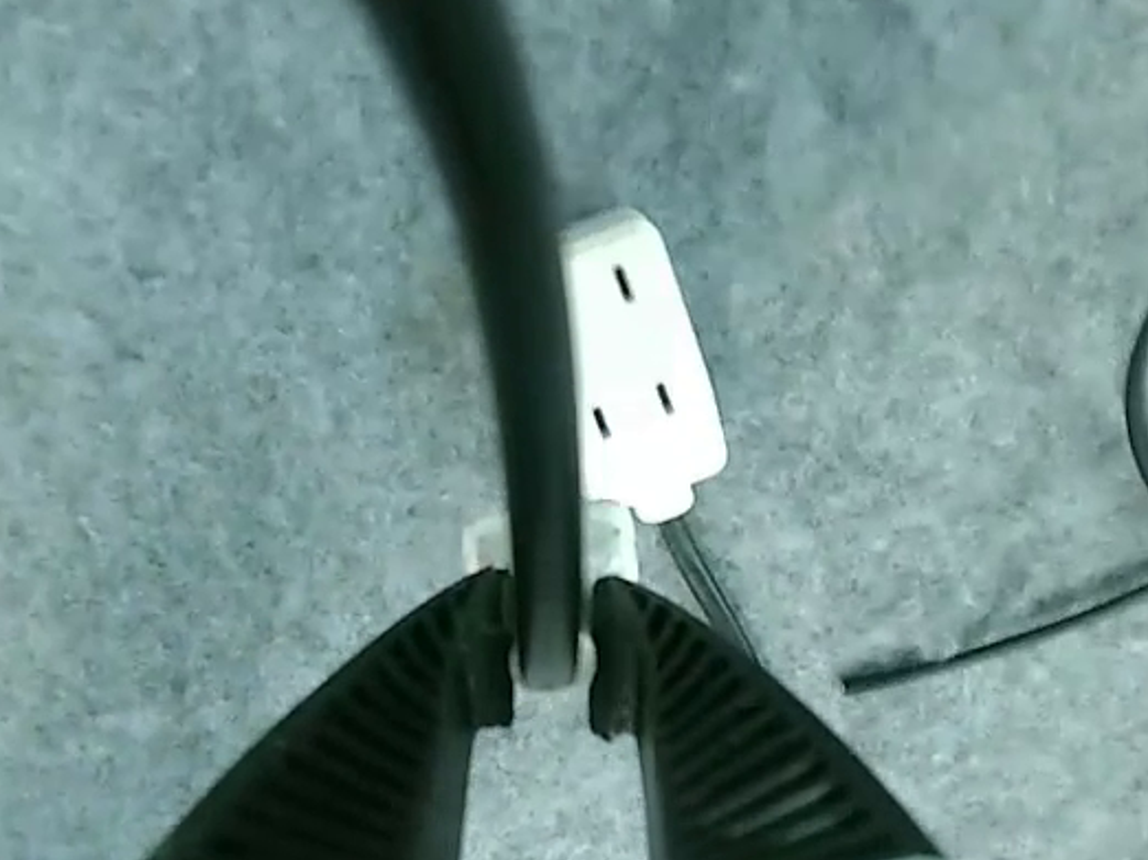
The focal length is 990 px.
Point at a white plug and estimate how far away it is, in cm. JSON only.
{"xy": [649, 414], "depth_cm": 17.3}
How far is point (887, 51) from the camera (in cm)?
18.2
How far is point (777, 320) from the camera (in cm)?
19.3
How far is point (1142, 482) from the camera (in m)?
0.219
